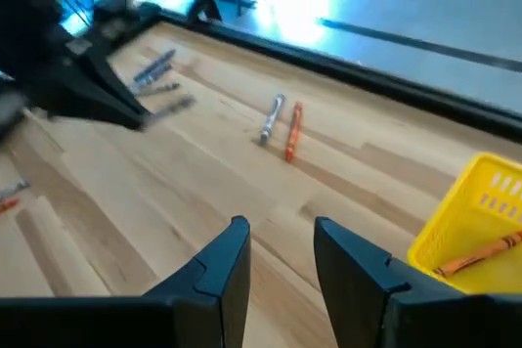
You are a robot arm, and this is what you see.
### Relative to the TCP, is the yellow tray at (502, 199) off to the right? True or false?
true

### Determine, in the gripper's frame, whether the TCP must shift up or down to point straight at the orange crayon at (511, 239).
down

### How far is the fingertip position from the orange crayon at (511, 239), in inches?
9.2

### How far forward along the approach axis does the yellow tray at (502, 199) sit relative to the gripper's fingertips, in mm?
131

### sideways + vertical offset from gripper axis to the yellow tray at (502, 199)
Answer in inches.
right: 7.3, down: 2.0

